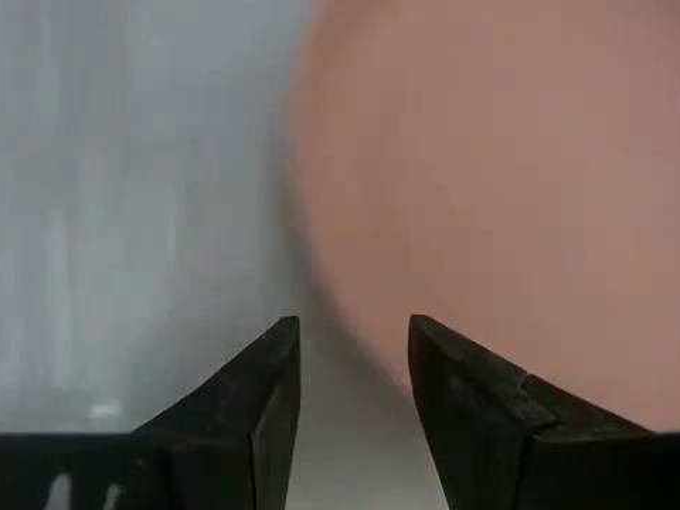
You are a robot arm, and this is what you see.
| lens-to-plate at (539, 186) distance | 0.156 meters. |
| real distance the surface at (173, 228) to the plate at (539, 186) | 0.118 meters. |
| the surface at (85, 405) depth value | 0.110 meters. |
| the surface at (82, 75) ↔ the surface at (248, 183) distance | 0.056 meters. |
| closer: the surface at (82, 75) or the surface at (291, 34) | The surface at (82, 75). |
